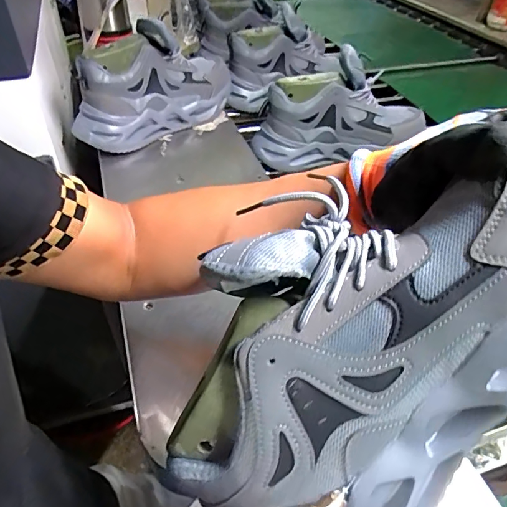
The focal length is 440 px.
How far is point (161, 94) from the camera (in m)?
0.68
